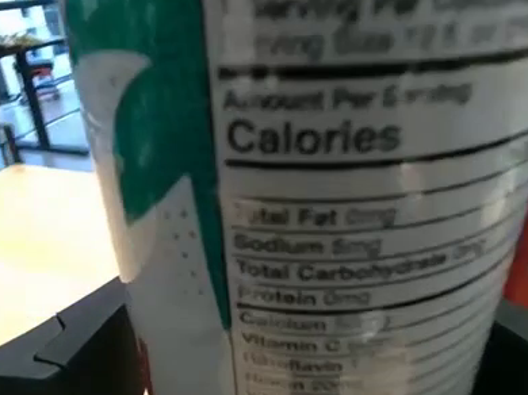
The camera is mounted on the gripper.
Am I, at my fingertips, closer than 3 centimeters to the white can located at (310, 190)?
Nope.
